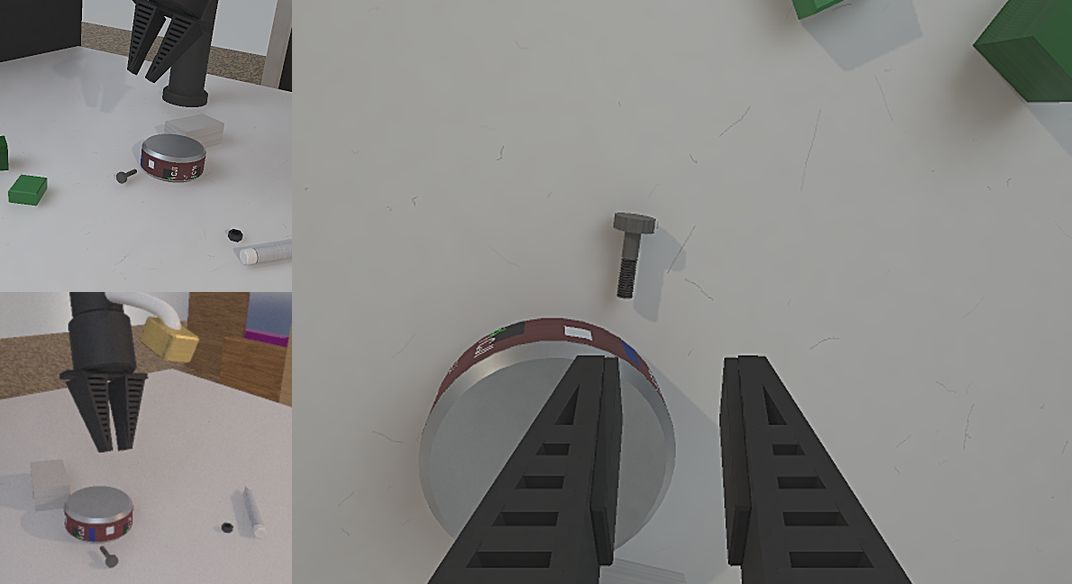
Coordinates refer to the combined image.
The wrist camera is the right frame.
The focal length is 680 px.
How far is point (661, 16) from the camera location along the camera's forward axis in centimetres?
22.7

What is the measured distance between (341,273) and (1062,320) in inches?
11.19

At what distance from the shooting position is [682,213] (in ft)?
0.807

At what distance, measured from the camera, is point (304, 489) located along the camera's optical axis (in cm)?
24.5

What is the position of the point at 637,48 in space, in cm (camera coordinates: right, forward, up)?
(-1.5, 22.9, 8.3)

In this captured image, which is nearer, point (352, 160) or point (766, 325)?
point (352, 160)

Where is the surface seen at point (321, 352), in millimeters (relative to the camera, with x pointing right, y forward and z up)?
(-125, 234, -21)

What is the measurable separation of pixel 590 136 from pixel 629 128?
14 millimetres

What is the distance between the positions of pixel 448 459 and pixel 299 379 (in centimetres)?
6.6

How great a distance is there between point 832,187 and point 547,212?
106 mm

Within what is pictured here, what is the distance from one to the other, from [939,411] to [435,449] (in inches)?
7.95

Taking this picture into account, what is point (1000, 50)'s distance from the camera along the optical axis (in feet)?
0.791

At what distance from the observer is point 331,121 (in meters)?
0.217

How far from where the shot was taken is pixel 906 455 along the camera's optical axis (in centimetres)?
29.1

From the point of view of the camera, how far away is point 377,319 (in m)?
0.235

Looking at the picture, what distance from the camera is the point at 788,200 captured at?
0.252 metres

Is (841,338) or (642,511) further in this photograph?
(841,338)

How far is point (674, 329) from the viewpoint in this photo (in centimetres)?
25.7

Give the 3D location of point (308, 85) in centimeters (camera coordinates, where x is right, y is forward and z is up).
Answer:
(-11.8, 21.3, 6.5)

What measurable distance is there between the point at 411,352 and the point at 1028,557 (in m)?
0.290

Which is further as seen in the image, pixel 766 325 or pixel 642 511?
pixel 766 325
